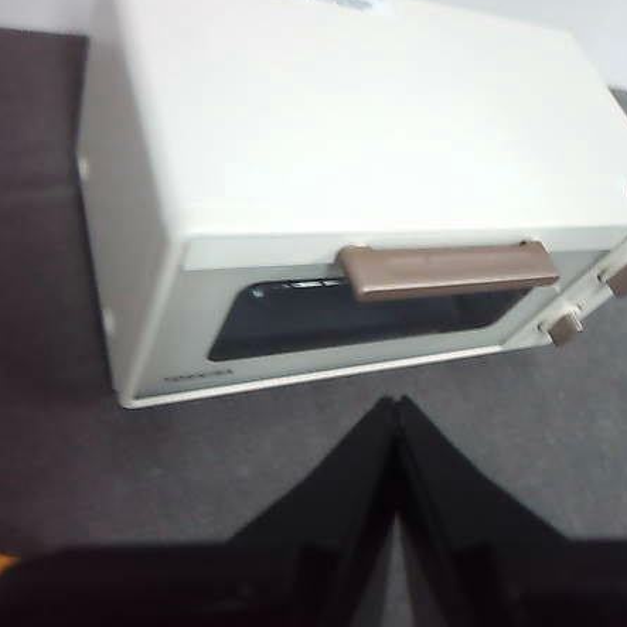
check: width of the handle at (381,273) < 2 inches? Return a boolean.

true

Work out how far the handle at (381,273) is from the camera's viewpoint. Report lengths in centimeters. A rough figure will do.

31 centimeters

